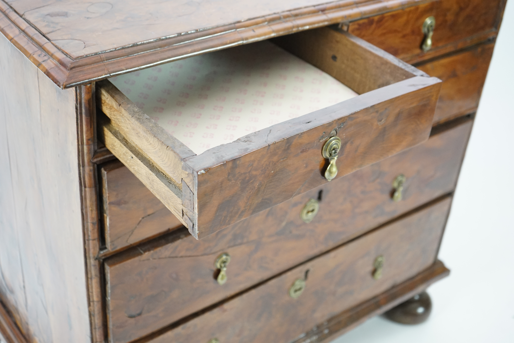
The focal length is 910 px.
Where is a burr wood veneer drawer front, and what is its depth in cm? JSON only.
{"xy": [363, 184], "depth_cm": 174.8}
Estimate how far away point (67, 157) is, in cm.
136.9
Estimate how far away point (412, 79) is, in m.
1.37
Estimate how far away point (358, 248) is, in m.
1.85
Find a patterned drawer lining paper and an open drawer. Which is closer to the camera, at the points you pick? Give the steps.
Patterned drawer lining paper: pixel (229, 92), depth ≈ 149.2 cm
Open drawer: pixel (279, 143), depth ≈ 125.2 cm
Compare the depths: 125.2 < 149.2
Answer: open drawer
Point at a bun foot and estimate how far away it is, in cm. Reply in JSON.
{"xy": [411, 310], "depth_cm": 210.4}
